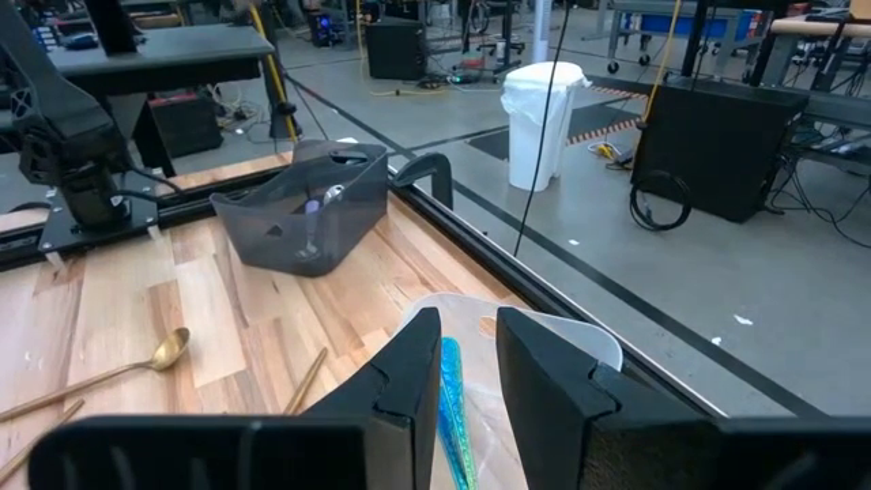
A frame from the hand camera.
**Question:** Can you tell me the distance from the gripper's fingers to the pale handle seen at (x=59, y=395)?
**Answer:** 0.412 m

